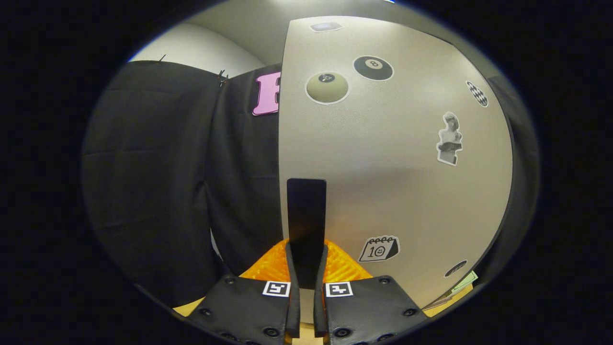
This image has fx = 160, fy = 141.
Q1. Not the pixel distance, the real one: how far is the surface at (434, 192) from the surface at (394, 268)? Tell me briefly.
A1. About 10.6 cm.

Q2. Locate the cabinet door with one point.
A2. (398, 162)

Q3. What is the true 3D distance from the dark upright handle at (306, 216) to the surface at (428, 237)? Tell me briefly.
A3. Approximately 13.5 cm.

